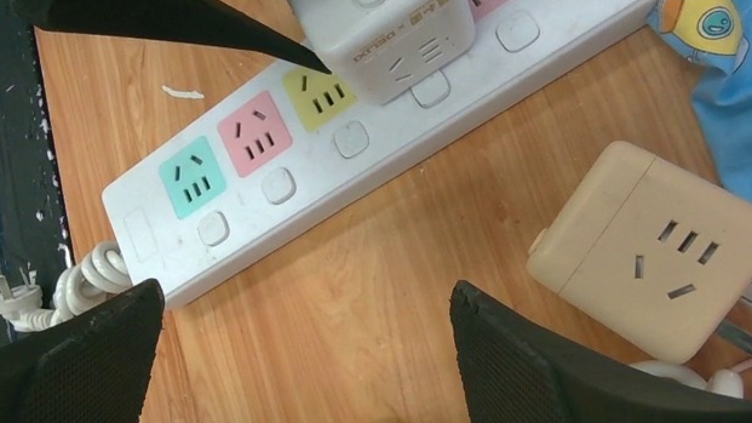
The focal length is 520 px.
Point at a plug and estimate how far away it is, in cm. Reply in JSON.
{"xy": [653, 251], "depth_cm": 16.7}
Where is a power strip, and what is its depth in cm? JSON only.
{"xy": [293, 148], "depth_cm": 25.3}
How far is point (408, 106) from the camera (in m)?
0.232
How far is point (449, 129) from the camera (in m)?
0.230
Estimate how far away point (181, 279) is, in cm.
27.0
